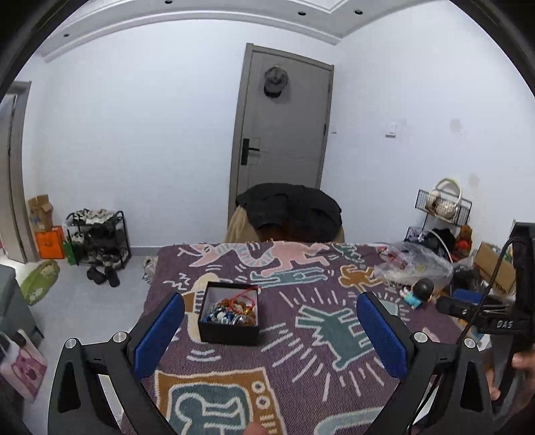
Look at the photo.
Give the true size of the black garment along its longest axis. Measure in centimeters. Reply in plain English.
Answer: The actual length of the black garment is close to 49.2 cm.
I need to know which is nearer the camera, the grey door or the black garment. Reply in plain English.
Answer: Looking at the grey door and the black garment, what sits nearer the lens is the black garment.
camera to the patterned rug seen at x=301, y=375 distance pls
Measure in centimeters. Reply in plain English.
Answer: The range from the camera to the patterned rug is 28.1 cm.
closest to cam between the jewelry and the small black box? Reply in plain English.
Answer: From the camera's viewpoint, the closer of the jewelry and the small black box is the small black box.
